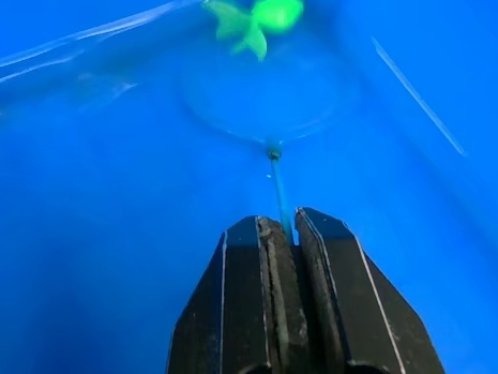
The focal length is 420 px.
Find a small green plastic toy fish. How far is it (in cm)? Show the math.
Position in the image: (276, 11)
Opposite edges: (253, 6), (258, 58)
Size in pixels = √((258 − 253)² + (58 − 6)²) = 52 px
Physical size ≈ 2.1 cm
Distance = focal length × physical size ÷ size in pixels = 420 × 2.1 ÷ 52 = 17.0 cm
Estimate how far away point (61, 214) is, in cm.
14.0
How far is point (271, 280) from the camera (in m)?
0.07
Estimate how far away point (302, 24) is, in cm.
17.5
